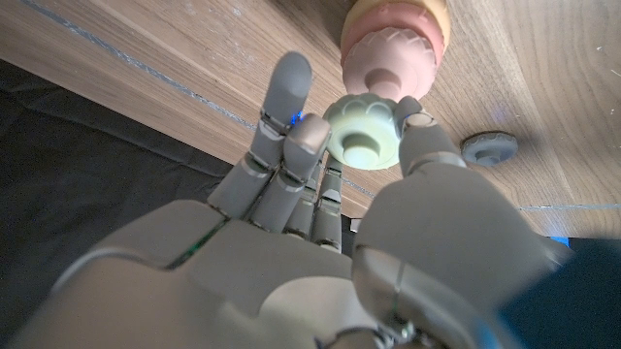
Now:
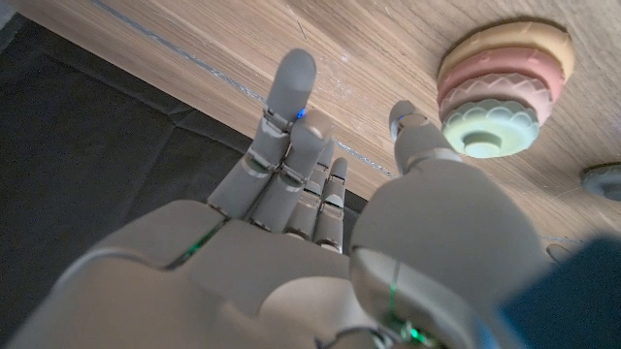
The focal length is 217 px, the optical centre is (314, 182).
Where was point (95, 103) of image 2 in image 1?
out of view
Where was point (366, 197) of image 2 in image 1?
hidden
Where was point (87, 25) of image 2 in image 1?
out of view
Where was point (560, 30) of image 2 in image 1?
out of view
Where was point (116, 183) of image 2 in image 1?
out of view
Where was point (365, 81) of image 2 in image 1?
[267, 47]
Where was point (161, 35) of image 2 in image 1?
out of view
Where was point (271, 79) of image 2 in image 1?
[151, 37]
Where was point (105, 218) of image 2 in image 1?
out of view
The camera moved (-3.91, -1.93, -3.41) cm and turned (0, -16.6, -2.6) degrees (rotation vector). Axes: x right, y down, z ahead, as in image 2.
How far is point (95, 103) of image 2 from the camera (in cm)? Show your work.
In image 1: out of view, so can't triangulate
Estimated depth ≈ 52.7 cm
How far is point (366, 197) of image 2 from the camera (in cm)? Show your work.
In image 1: hidden, so can't triangulate
Estimated depth ≈ 72.9 cm
